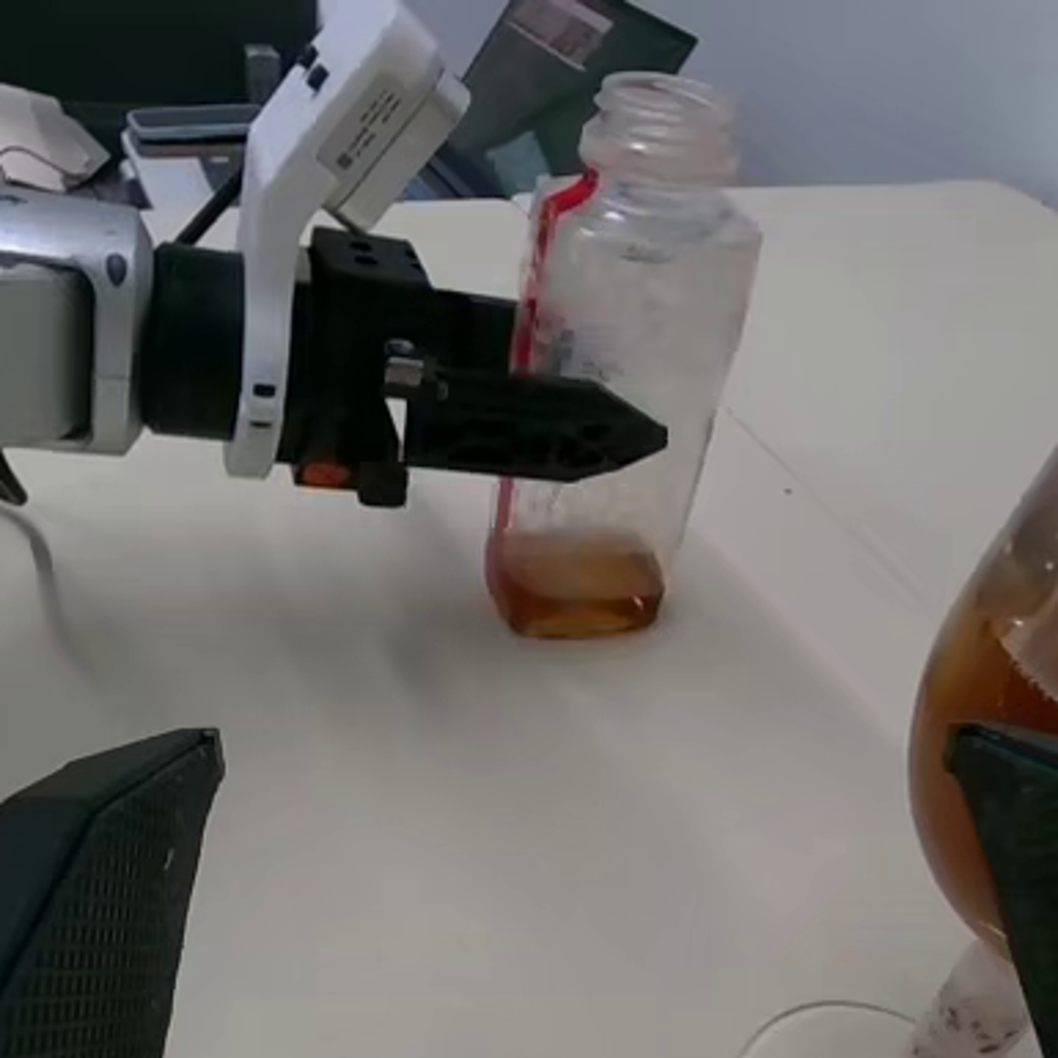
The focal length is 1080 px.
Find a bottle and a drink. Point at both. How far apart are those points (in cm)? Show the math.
Bottle: pixel (641, 248), depth ≈ 29.3 cm
Drink: pixel (561, 583), depth ≈ 35.7 cm
Difference in the image plane ≈ 8.9 cm
Depth difference = 35.7 - 29.3 = 6.4 cm
Total distance = sqrt(difference in the image plane^2 + depth difference^2) = sqrt(8.9^2 + 6.4^2) = 11.0 cm
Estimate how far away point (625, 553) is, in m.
0.36
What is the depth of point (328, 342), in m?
0.28
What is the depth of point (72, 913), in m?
0.07
